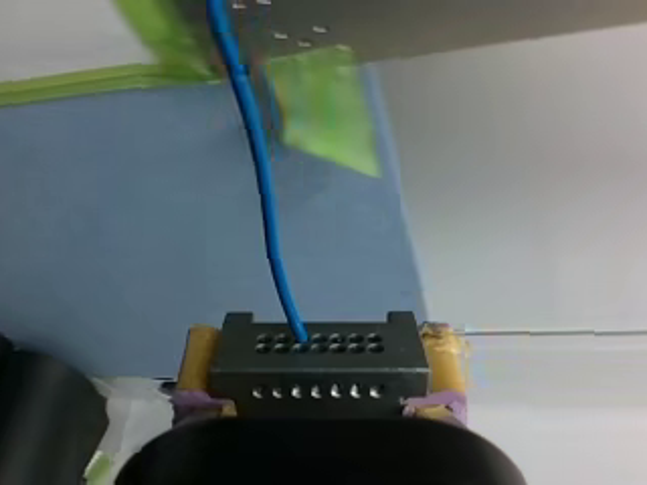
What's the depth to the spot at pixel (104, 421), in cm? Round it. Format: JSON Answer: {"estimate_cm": 106}
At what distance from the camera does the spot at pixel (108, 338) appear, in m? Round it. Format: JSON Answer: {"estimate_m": 0.90}
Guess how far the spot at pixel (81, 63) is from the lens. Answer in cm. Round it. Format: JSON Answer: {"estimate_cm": 51}
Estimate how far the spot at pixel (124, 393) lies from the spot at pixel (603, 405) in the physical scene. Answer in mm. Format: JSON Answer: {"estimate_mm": 798}
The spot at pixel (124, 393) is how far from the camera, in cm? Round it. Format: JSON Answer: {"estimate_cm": 109}
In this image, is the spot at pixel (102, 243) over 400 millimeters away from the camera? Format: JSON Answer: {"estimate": true}
